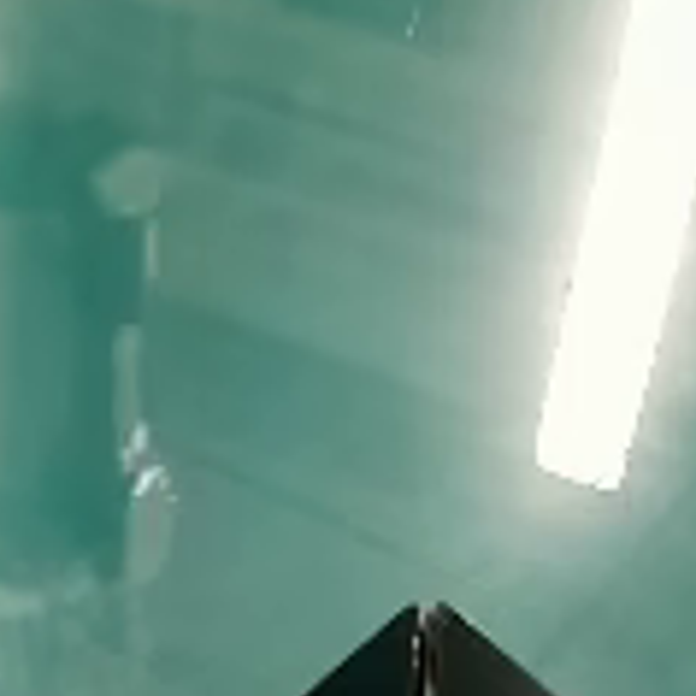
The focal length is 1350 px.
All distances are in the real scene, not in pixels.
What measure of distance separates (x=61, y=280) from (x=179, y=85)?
0.085 meters

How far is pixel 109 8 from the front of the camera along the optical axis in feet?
1.410

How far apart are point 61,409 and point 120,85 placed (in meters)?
0.118

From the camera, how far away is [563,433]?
383mm

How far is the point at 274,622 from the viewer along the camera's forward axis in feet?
1.484

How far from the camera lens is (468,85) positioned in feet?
1.229

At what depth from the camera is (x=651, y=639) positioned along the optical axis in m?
0.383

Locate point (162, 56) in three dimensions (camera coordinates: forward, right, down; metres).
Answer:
(0.423, -0.057, -0.089)

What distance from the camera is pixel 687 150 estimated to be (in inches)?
13.71

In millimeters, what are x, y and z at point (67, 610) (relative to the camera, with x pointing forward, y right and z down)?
(502, -105, 99)

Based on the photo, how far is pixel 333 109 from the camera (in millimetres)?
397

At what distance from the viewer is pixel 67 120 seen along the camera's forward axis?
0.448 m

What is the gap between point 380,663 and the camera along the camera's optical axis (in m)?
0.145

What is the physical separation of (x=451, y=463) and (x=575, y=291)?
0.066m

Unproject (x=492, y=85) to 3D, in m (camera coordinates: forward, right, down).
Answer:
(0.371, 0.039, -0.071)

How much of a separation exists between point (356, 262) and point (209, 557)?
4.84 inches

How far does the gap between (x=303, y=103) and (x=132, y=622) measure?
202 millimetres

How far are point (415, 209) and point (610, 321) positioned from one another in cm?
6.5
